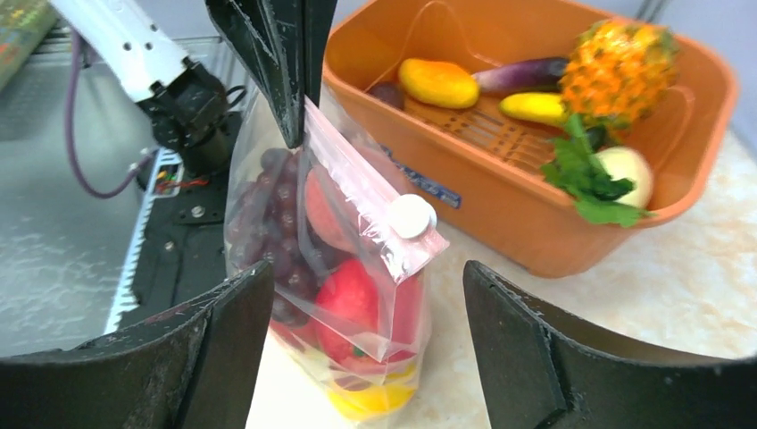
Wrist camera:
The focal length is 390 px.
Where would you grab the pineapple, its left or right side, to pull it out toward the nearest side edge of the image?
Right

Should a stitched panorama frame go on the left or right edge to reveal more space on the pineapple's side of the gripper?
Right

